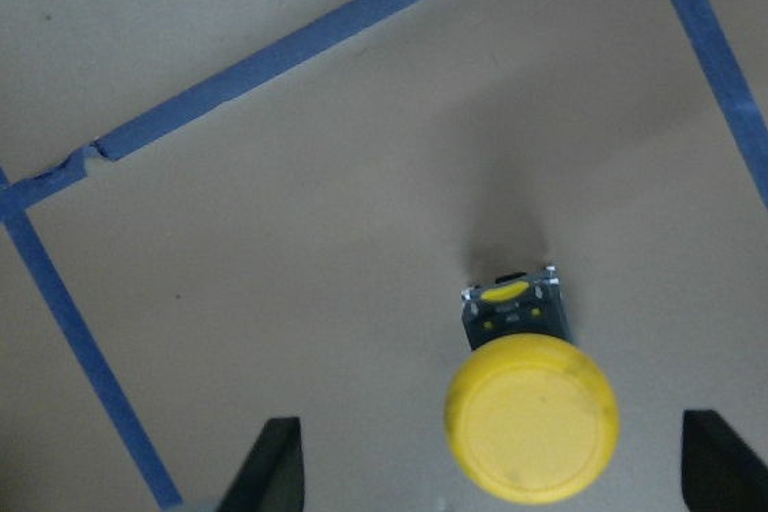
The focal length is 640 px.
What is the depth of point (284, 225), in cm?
22.5
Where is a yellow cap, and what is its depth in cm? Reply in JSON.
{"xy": [530, 407], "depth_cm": 15.5}
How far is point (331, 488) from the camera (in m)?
0.24
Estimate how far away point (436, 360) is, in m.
0.22
